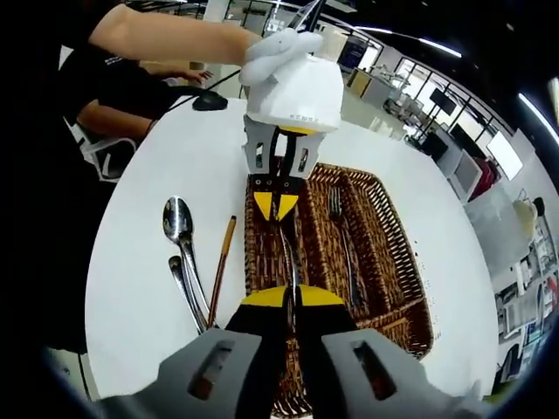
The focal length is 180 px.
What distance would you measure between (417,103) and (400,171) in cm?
510.8

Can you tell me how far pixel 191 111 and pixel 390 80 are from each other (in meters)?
5.605

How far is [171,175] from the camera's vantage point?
0.269m

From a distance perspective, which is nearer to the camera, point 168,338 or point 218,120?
point 168,338

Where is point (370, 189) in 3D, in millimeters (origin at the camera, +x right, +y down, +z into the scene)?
(169, -29, 358)

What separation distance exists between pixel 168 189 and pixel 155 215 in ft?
0.165

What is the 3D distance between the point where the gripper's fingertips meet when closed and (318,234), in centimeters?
10.4

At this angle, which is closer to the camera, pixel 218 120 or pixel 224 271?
pixel 224 271

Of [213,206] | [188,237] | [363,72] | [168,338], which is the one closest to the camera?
[168,338]

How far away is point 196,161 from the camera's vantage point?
11.96 inches

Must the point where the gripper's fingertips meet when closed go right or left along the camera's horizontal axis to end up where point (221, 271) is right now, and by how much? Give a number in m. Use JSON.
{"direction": "left", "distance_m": 0.095}

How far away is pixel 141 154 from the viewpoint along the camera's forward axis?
27.3cm

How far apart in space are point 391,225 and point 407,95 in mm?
5398

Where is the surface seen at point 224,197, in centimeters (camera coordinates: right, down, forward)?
(-10.0, -1.0, 27.7)

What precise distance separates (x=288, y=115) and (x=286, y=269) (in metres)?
0.189

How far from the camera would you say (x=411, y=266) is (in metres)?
0.241

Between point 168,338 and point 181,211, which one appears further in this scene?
point 181,211

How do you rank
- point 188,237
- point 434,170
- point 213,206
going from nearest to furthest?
1. point 188,237
2. point 213,206
3. point 434,170

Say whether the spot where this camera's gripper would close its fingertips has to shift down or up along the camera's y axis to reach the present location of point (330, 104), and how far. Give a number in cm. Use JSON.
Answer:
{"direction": "up", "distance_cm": 12.6}

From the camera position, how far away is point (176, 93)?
1.946ft

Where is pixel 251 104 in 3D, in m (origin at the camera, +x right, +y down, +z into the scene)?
(-0.028, -0.074, 0.121)

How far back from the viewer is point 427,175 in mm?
586

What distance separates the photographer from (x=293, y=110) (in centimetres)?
11.1

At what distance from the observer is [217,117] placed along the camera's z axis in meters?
0.407

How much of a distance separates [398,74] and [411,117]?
1557mm

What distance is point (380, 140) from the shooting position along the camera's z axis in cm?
60.5

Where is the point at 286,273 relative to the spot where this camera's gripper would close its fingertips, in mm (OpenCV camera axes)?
(-14, 36, 102)
